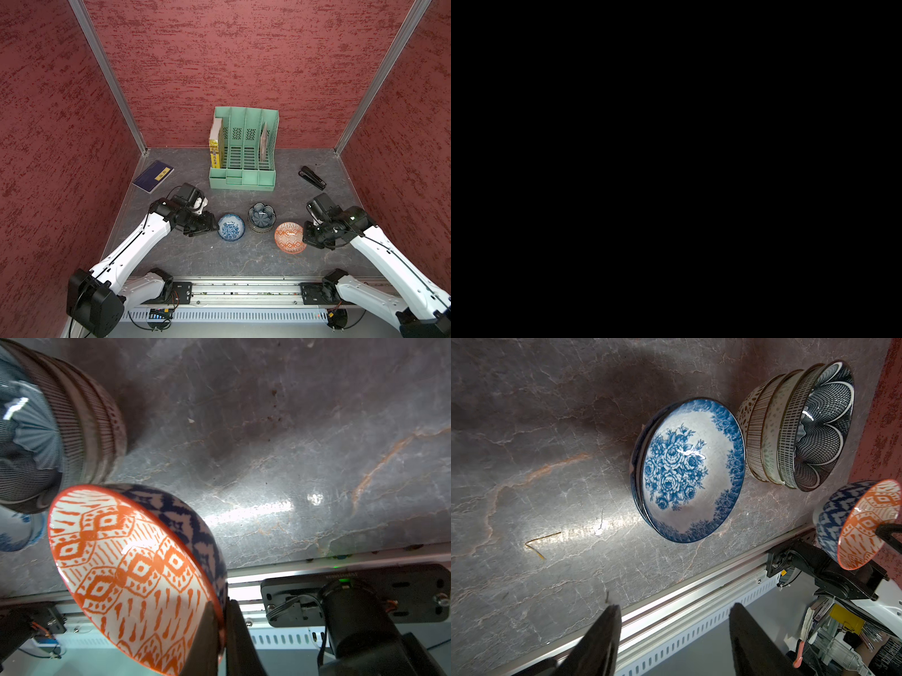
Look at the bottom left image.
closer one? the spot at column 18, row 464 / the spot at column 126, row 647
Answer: The spot at column 126, row 647 is in front.
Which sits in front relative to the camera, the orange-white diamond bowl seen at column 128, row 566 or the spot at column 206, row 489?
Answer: The orange-white diamond bowl seen at column 128, row 566.
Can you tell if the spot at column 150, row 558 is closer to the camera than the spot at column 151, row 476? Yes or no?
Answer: Yes
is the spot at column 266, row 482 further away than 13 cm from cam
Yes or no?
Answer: Yes
